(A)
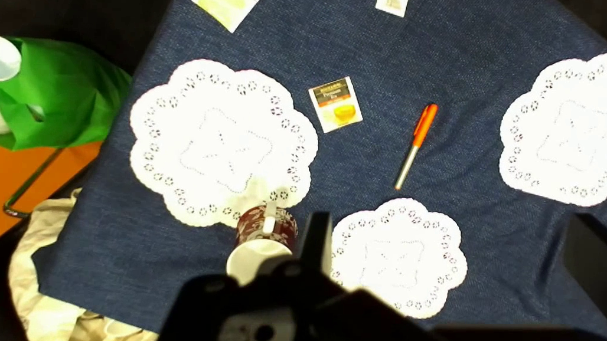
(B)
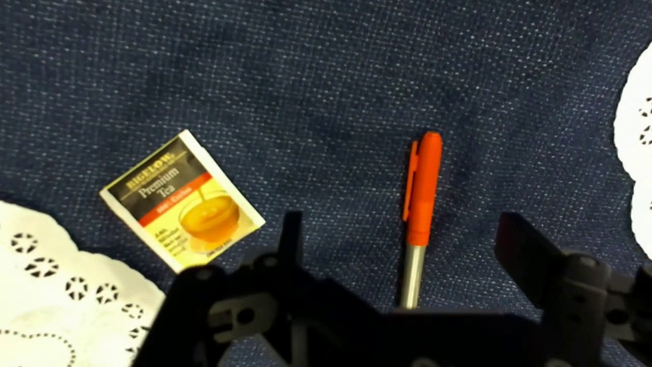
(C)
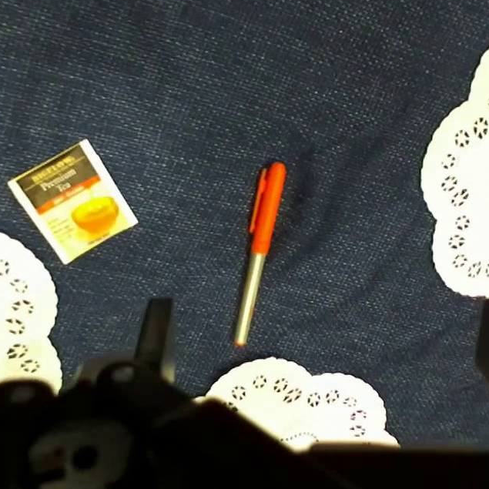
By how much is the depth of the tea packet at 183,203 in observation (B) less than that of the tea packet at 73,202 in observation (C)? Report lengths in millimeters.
167
